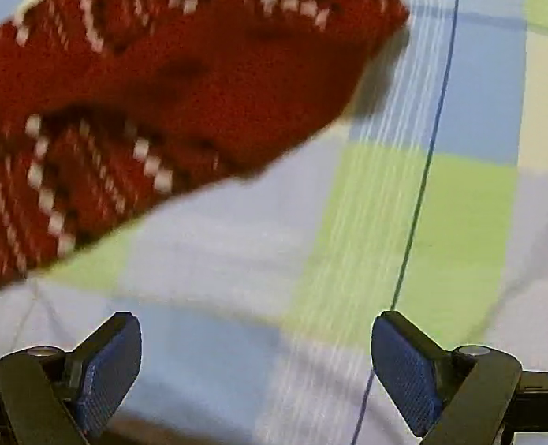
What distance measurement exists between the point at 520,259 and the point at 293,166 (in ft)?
0.651

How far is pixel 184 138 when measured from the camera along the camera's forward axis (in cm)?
49.4

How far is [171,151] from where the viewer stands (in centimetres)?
49.7

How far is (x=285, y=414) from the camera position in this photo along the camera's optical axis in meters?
0.405

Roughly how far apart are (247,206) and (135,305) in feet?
0.394

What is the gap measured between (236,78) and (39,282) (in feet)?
0.797

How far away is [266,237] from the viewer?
46.3 centimetres

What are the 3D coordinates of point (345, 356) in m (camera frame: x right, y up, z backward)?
(0.052, -0.096, -0.415)

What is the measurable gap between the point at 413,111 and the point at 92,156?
0.282 meters

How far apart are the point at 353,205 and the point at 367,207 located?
0.45 inches

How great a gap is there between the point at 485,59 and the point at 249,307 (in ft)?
1.022

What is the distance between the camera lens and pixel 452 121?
1.594 feet

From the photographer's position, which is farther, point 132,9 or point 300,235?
point 132,9

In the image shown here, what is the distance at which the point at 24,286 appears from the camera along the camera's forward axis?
47.2 centimetres

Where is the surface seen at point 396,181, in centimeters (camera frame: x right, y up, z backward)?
(9.9, 3.2, -46.9)

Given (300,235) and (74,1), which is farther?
(74,1)

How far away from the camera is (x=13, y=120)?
20.22 inches

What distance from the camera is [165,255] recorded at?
467 mm

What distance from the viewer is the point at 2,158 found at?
50.4cm

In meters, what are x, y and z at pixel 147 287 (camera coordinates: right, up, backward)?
(-0.100, -0.052, -0.458)
